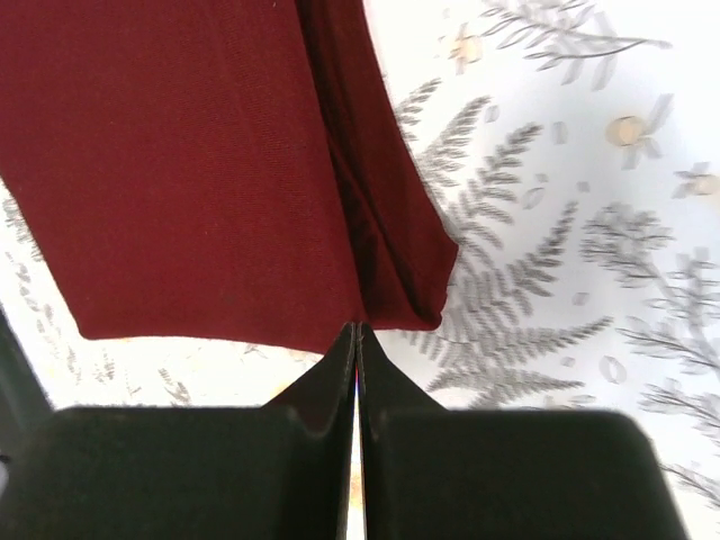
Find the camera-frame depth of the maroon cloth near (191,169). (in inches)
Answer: approx. 8.0 inches
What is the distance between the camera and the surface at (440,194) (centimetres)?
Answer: approx. 16.5 centimetres
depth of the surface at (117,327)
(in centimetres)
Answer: approx. 26.9 centimetres
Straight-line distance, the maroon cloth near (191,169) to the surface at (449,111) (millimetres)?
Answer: approx. 120 millimetres
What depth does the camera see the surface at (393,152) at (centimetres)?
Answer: approx. 16.6 centimetres
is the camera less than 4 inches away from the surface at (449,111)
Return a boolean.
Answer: false
